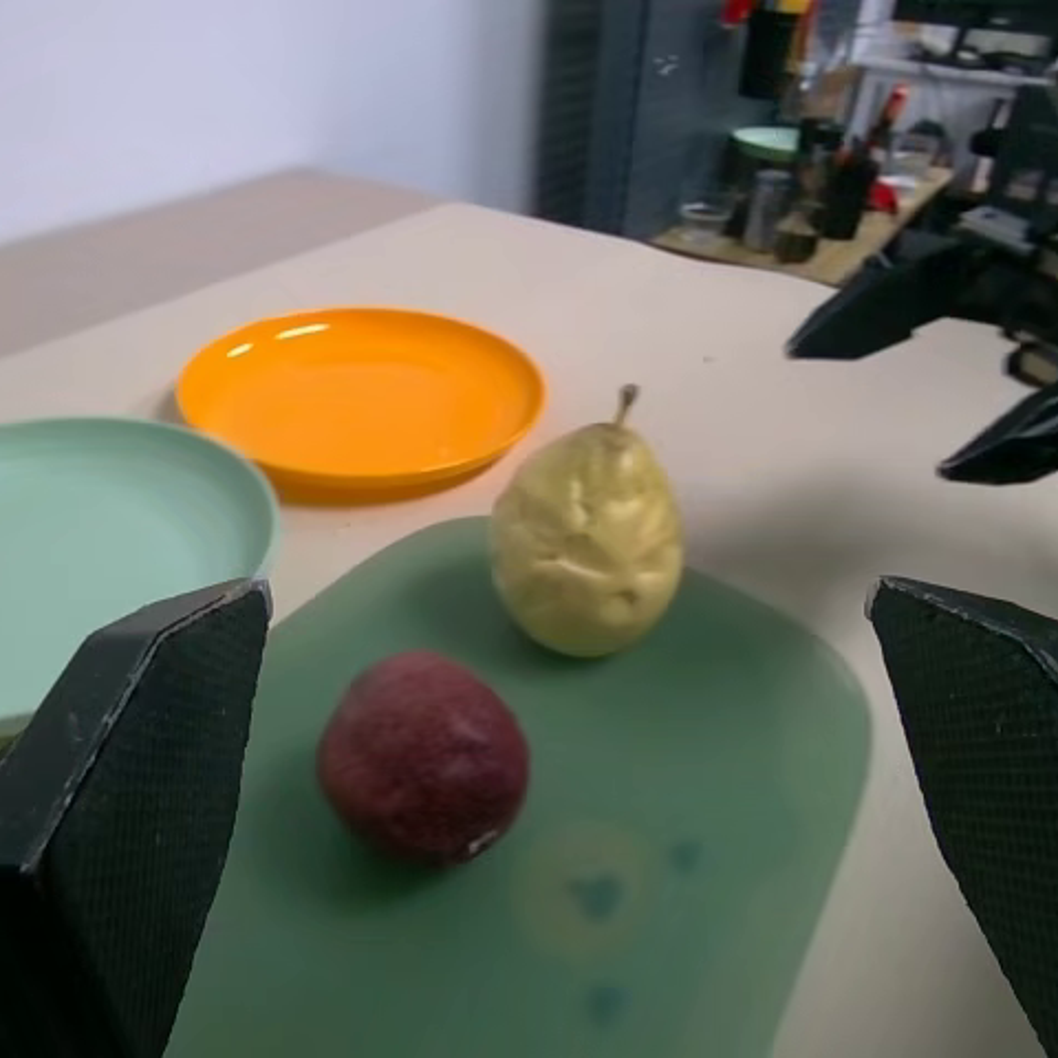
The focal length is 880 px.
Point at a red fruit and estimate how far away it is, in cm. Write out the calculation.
Pixel: (424, 754)
Endpoints: (336, 707), (517, 816)
Size in the image = √((517 - 336)² + (816 - 707)²) = 211 px
True size ≈ 5.7 cm
Depth = focal length × true size / size in the image = 880 × 5.7 / 211 = 23.8 cm
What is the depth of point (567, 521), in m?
0.287
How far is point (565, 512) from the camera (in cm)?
28.7
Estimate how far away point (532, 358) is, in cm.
54.7
